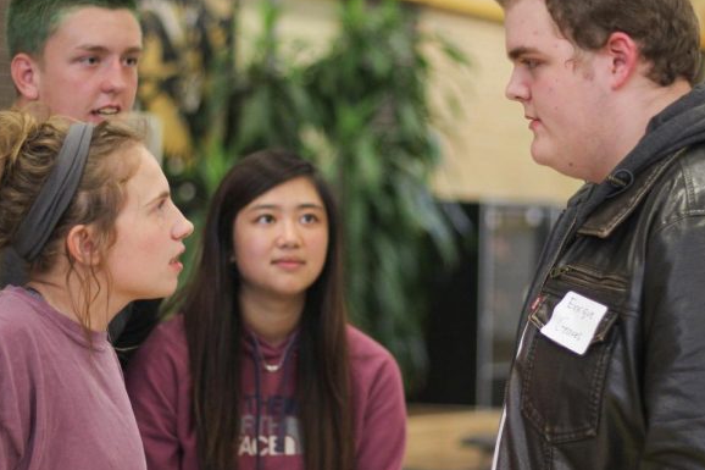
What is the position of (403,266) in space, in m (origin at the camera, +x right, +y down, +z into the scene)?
(0.30, 0.19, 8.27)

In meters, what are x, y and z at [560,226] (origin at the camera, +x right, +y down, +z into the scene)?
(0.30, -0.01, 1.99)

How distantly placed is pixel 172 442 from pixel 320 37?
7.18 metres

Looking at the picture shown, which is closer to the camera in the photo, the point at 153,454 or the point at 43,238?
the point at 43,238

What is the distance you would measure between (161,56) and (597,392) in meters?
6.87

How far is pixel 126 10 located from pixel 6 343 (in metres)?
0.88

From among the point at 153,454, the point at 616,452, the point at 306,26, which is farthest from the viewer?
the point at 306,26

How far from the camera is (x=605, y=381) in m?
1.67

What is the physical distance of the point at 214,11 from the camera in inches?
344

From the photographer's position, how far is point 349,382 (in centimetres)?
282

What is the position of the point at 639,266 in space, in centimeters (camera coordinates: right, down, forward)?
(35, 4, 168)

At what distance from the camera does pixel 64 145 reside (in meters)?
2.06

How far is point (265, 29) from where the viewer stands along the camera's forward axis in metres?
8.36

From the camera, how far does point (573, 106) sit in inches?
71.3

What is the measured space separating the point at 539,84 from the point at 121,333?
1.18 m

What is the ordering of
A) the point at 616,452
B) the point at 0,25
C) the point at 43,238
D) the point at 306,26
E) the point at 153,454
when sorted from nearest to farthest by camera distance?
the point at 616,452 → the point at 43,238 → the point at 153,454 → the point at 0,25 → the point at 306,26

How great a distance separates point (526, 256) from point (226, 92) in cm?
325

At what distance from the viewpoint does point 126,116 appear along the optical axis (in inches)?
91.6

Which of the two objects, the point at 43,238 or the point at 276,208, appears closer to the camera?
the point at 43,238

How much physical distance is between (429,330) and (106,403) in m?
8.14

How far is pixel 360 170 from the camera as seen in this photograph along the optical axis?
7.96m

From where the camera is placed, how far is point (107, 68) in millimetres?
2522

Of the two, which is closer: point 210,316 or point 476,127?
point 210,316
